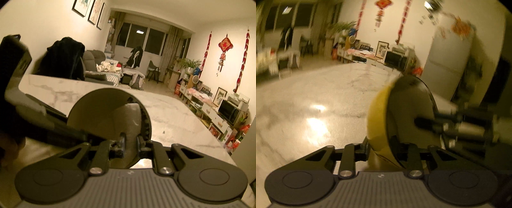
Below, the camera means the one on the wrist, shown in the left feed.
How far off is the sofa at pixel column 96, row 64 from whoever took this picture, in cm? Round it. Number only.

211

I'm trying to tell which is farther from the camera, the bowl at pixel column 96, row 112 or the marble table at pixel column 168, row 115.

marble table

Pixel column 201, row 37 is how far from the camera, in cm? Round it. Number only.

268

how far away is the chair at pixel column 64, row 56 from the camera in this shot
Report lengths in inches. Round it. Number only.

31

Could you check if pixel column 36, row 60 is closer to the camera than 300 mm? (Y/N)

N

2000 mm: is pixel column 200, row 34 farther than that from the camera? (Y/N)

Y

